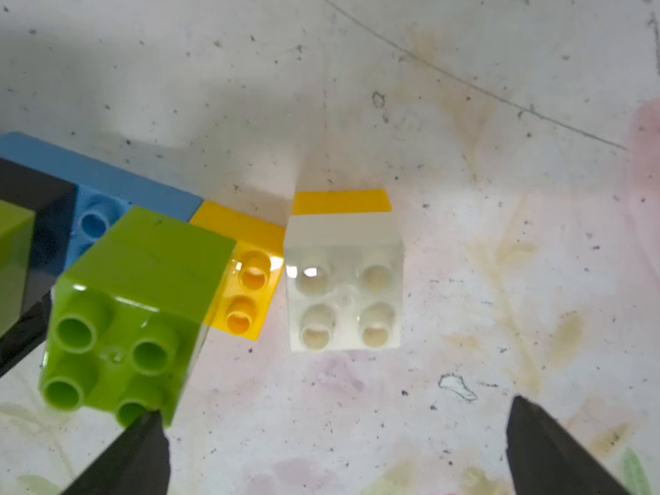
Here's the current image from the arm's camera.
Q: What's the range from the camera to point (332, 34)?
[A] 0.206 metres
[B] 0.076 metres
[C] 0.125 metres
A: C
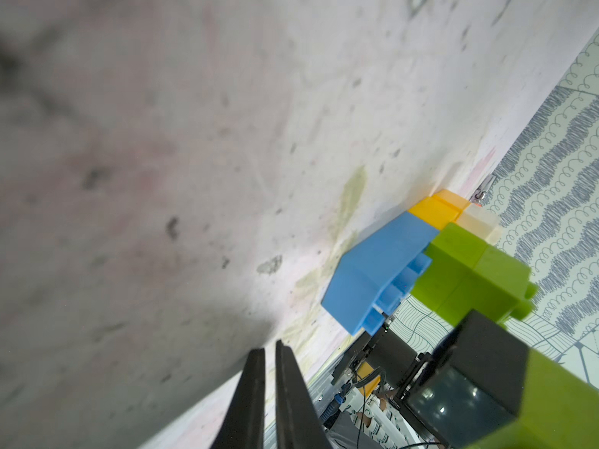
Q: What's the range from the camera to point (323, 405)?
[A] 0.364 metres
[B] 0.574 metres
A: B
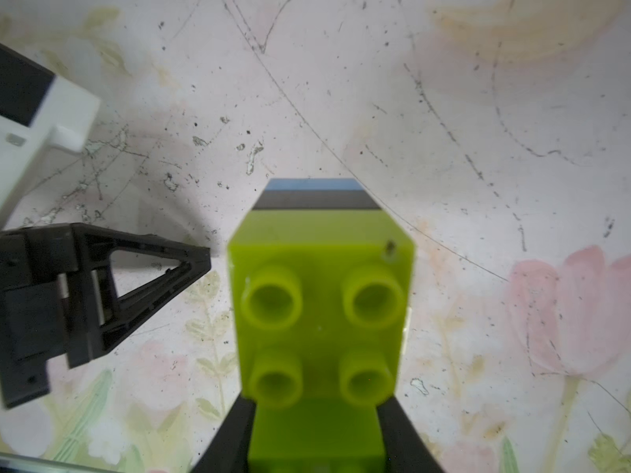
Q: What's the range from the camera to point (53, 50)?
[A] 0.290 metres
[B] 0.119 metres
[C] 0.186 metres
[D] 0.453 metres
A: C
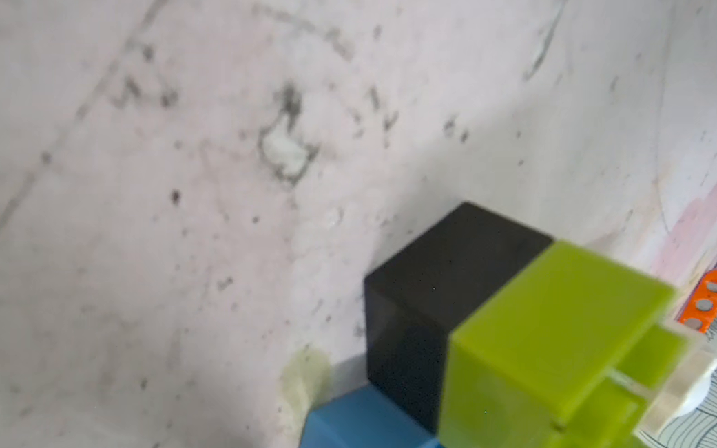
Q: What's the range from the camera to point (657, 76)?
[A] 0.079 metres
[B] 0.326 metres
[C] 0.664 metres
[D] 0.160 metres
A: D
